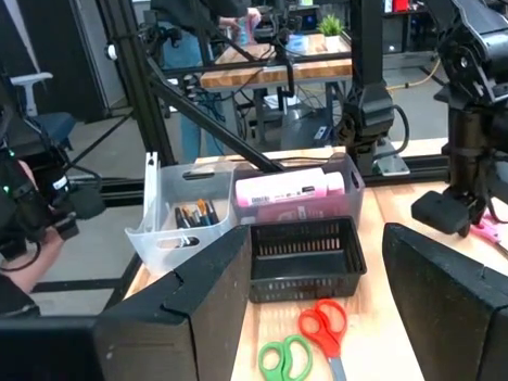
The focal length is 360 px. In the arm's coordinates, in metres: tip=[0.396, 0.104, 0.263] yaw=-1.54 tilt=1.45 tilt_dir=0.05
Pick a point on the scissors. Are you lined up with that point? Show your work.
Scissors: at (326, 337)
Where the gripper would land if lowered vertically: below the picture
Gap right in the picture ≈ -0.010 m
Gap up in the picture ≈ 0.175 m
Picture right, in the arm's axes = (cos(yaw), sin(yaw)) = (cos(-1.54), sin(-1.54)) = (0.031, -1.000)
Picture up, in the arm's axes = (-sin(yaw), cos(yaw)) = (1.000, 0.031)
Move = gap right × picture right + gap up × picture up = -0.010 × (0.031, -1.000) + 0.175 × (1.000, 0.031) = (0.175, 0.015) m
Target = tip + move = (0.396, 0.104) + (0.175, 0.015) = (0.571, 0.119) m
Length of the move = √(0.175² + 0.015²) = 0.176 m
Lined up (within 0.02 m)? 0.176 ≥ 0.02, so no
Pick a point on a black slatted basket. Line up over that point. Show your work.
Black slatted basket: at (308, 262)
Where the gripper would land if lowered vertically: below the picture
Gap right in the picture ≈ -0.024 m
Gap up in the picture ≈ 0.301 m
Picture right, in the arm's axes = (cos(yaw), sin(yaw)) = (cos(-1.54), sin(-1.54)) = (0.031, -1.000)
Picture up, in the arm's axes = (-sin(yaw), cos(yaw)) = (1.000, 0.031)
Move = gap right × picture right + gap up × picture up = -0.024 × (0.031, -1.000) + 0.301 × (1.000, 0.031) = (0.300, 0.033) m
Target = tip + move = (0.396, 0.104) + (0.300, 0.033) = (0.696, 0.137) m
Length of the move = √(0.300² + 0.033²) = 0.302 m
Lined up before moving (within 0.02 m)? 0.302 ≥ 0.02, so no
